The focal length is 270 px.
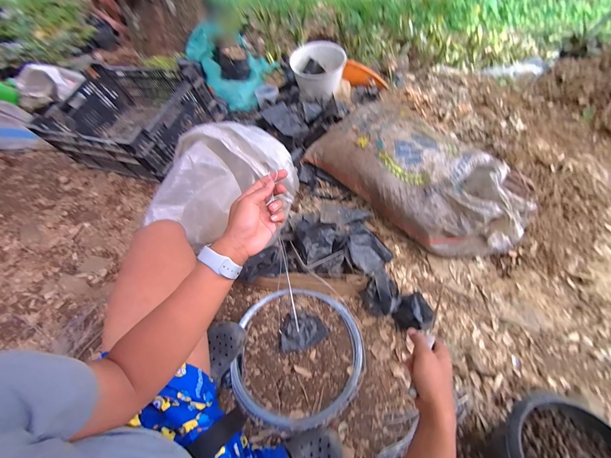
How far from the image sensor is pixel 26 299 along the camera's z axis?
2.591 feet

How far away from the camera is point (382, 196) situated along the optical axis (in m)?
0.877

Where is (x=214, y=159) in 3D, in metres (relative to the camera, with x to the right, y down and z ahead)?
(-0.267, -0.202, 0.775)

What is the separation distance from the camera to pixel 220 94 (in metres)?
1.363

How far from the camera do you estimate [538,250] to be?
3.072 feet

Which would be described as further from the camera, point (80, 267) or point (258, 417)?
point (80, 267)

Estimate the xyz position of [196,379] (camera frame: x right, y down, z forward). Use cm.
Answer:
(-20.1, 27.8, 48.9)

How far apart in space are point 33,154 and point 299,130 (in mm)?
1442

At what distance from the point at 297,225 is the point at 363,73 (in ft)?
4.573

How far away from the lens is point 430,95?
48.63 inches

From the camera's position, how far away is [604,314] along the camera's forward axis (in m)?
0.850

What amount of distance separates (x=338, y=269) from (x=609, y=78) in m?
2.097

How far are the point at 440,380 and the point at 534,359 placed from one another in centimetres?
62.4

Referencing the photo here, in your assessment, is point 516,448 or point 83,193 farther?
point 83,193

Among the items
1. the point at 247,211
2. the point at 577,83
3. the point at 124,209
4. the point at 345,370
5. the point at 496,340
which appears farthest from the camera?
the point at 577,83

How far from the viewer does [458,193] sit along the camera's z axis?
0.829 metres

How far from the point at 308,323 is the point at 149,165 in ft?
2.466

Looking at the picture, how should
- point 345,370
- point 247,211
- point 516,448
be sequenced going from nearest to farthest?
point 247,211 < point 516,448 < point 345,370

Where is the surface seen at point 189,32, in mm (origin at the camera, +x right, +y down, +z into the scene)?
(-629, -1065, 1442)

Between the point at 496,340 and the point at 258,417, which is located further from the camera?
the point at 496,340

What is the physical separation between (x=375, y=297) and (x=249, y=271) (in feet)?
1.235

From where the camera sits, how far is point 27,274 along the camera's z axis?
2.727 feet

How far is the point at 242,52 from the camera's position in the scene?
141.3 centimetres
